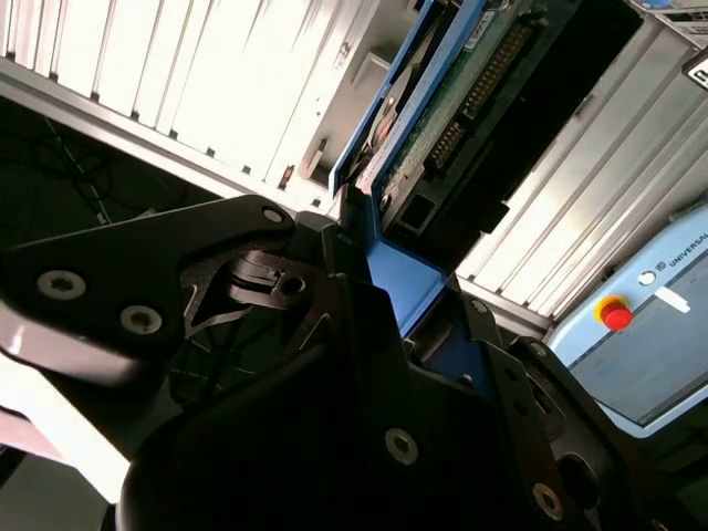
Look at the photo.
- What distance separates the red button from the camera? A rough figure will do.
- 46 cm, roughly.
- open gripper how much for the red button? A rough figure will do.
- That'd be about 3 cm.
